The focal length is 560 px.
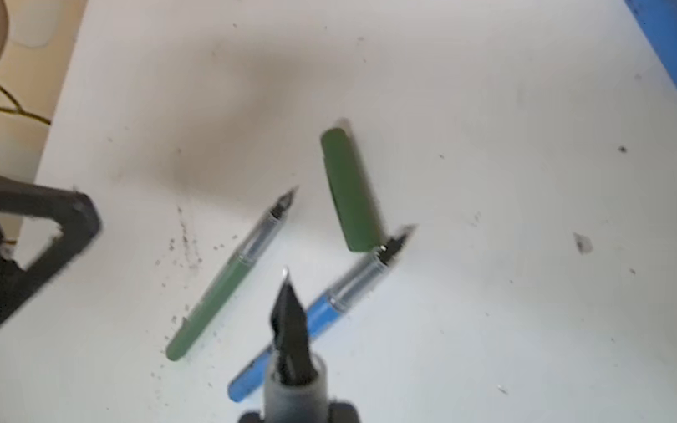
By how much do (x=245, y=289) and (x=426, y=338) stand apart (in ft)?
0.37

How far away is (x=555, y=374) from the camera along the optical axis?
0.628 ft

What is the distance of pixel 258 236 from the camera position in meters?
0.29

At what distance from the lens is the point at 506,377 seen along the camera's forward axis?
0.20m

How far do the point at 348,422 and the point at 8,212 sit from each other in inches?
6.60

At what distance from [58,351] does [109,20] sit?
0.949 feet

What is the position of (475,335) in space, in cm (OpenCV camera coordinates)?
(4.7, 3.9, 21.1)

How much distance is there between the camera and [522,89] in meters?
0.21

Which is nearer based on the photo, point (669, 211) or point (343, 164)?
point (669, 211)

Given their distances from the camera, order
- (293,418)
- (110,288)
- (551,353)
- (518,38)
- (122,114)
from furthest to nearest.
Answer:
1. (122,114)
2. (110,288)
3. (518,38)
4. (551,353)
5. (293,418)

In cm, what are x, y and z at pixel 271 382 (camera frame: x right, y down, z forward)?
(-1.1, 2.4, 9.1)

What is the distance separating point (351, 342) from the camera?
24.9cm

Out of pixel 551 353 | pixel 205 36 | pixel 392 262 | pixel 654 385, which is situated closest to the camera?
pixel 654 385

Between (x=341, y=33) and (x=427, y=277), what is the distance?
128mm

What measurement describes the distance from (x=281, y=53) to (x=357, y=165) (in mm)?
95

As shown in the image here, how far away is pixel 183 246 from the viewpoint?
0.35 meters

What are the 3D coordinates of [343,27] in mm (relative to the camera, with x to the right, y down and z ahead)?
(2, -91, 283)

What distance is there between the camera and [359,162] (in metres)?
0.26

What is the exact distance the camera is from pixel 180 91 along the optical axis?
390mm

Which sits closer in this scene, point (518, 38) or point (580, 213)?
point (580, 213)

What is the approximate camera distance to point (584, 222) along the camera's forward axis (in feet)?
0.63

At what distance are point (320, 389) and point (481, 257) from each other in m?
0.14

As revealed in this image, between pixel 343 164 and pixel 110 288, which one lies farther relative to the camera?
pixel 110 288
